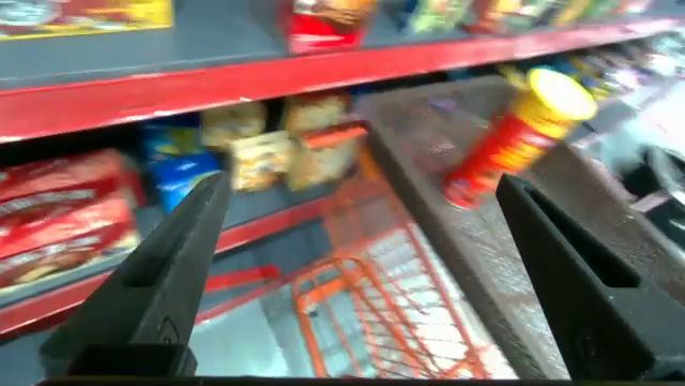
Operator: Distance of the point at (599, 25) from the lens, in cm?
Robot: 81.7 centimetres
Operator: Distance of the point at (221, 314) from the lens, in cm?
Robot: 101.8 centimetres
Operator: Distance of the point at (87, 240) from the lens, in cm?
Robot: 55.1 centimetres
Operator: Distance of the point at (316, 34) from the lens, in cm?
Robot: 38.6 centimetres
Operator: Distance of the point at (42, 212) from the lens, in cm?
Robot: 51.5 centimetres
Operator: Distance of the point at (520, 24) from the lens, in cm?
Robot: 62.0 centimetres
